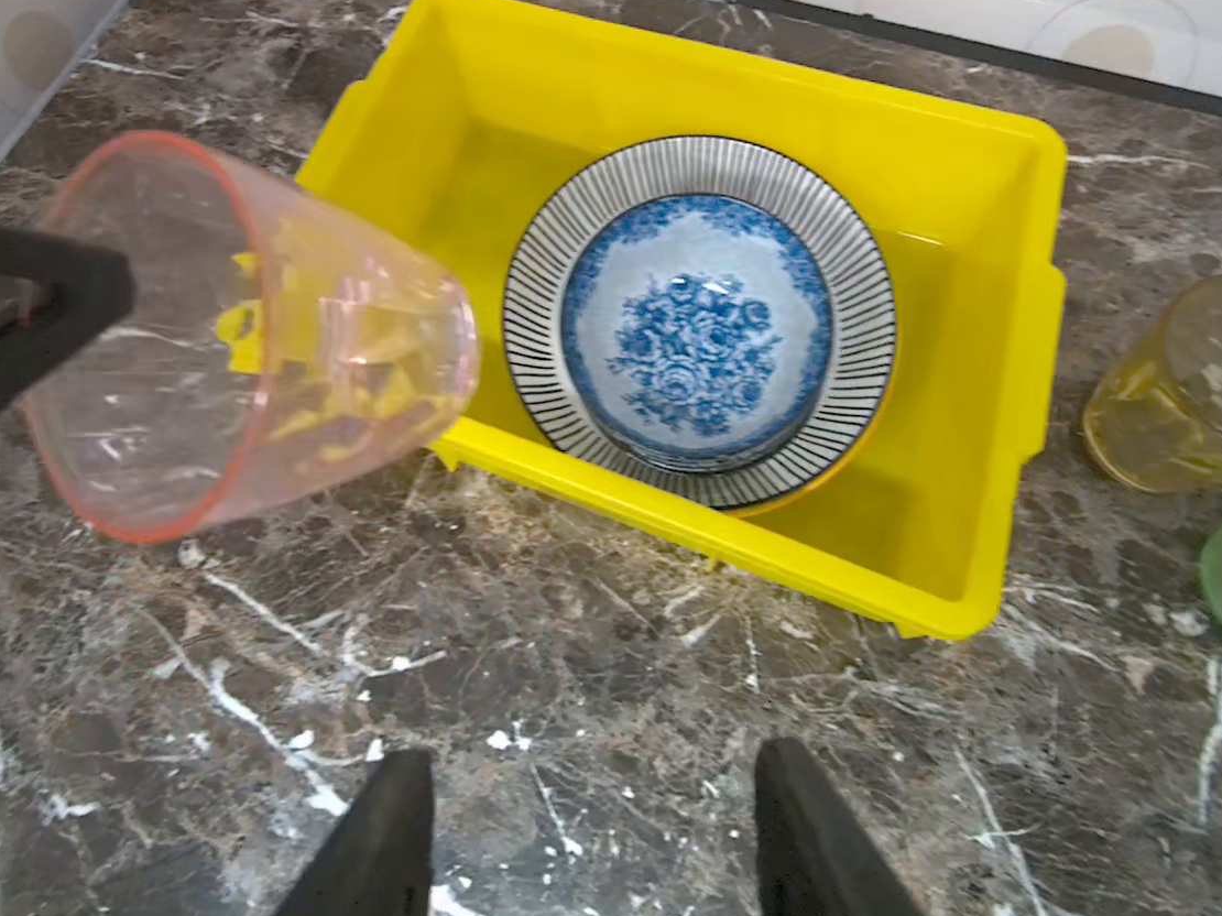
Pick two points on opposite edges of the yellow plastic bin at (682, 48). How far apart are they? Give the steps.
True size: about 24.2 cm
Opposite edges: (622, 523), (731, 50)
Size in the image = sqrt((731 - 622)^2 + (523 - 50)^2) = 485 px
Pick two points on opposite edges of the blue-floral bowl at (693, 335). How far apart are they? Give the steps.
True size: about 20.3 cm
Opposite edges: (519, 245), (888, 385)
Size in the image = sqrt((888 - 519)^2 + (385 - 245)^2) = 395 px
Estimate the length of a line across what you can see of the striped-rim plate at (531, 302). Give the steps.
True size: about 20.3 cm
Opposite edges: (519, 245), (889, 385)
Size in the image = sqrt((889 - 519)^2 + (385 - 245)^2) = 396 px
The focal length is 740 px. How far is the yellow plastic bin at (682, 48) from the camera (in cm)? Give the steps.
Depth = focal length * true size / size in the image = 740 * 24.2 / 485 = 36.9 cm
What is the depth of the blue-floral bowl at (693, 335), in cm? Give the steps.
Depth = focal length * true size / size in the image = 740 * 20.3 / 395 = 38.0 cm
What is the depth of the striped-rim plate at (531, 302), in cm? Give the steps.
Depth = focal length * true size / size in the image = 740 * 20.3 / 396 = 37.9 cm
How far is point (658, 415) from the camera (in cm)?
34.5
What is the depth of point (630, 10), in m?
0.556
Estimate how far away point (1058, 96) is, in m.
0.495
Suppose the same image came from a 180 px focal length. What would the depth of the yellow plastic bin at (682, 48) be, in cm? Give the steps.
Depth = focal length * true size / size in the image = 180 * 24.2 / 485 = 9.0 cm
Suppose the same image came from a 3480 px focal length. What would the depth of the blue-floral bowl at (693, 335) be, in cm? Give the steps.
Depth = focal length * true size / size in the image = 3480 * 20.3 / 395 = 178.8 cm
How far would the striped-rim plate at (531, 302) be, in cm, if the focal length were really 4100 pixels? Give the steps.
Depth = focal length * true size / size in the image = 4100 * 20.3 / 396 = 210.2 cm
